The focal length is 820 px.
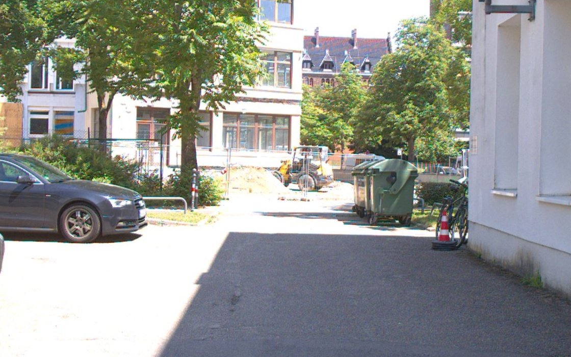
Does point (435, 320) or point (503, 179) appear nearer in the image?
point (435, 320)

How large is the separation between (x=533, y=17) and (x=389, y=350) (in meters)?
5.37

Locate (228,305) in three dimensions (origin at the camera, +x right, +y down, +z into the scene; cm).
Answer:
(-58, 123, 844)

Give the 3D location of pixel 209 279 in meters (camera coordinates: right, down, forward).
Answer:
(-0.93, 1.17, 10.12)

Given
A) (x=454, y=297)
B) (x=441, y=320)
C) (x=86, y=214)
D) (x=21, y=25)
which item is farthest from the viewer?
(x=21, y=25)

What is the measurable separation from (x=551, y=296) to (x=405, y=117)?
2217 inches

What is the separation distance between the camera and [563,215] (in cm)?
899

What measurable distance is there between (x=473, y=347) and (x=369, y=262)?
5.15 m

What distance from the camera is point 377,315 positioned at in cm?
778

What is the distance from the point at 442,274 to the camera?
10611 mm

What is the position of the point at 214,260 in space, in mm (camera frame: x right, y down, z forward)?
(-1012, 1113, 11766)

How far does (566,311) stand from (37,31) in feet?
61.2

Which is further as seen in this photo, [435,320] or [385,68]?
[385,68]

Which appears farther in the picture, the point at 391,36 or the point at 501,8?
the point at 391,36

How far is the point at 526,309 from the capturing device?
813 centimetres

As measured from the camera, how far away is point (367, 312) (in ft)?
26.0

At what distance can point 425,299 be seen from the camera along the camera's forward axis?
864cm

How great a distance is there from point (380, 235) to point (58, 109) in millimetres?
44118

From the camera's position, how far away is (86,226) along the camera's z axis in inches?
531

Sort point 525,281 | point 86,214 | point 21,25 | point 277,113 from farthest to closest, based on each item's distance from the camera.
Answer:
point 277,113
point 21,25
point 86,214
point 525,281

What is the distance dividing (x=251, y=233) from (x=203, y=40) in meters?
7.96

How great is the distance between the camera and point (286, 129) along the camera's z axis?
56.6m

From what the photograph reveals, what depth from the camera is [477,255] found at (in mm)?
12652
